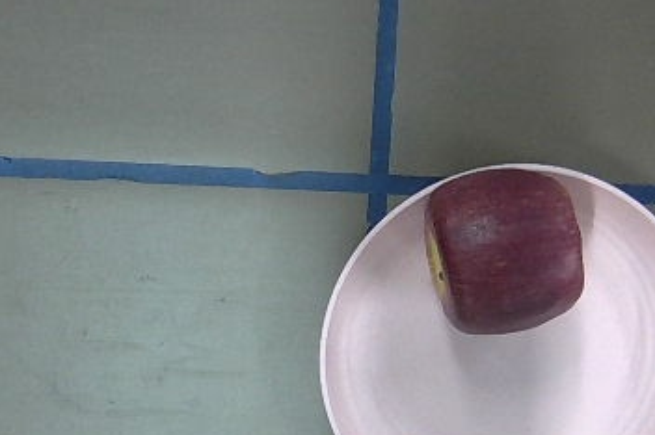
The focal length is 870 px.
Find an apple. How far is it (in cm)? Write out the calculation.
Pixel: (501, 224)
Edge pixels: (488, 170), (521, 330)
Size in pixels = sqrt((521 - 488)**2 + (330 - 170)**2) = 163 px
Actual size ~ 7.4 cm
Depth = focal length * actual size / size in pixels = 870 * 7.4 / 163 = 39.5 cm
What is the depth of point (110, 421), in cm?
47.4
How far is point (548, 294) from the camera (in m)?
0.38
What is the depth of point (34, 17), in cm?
43.0
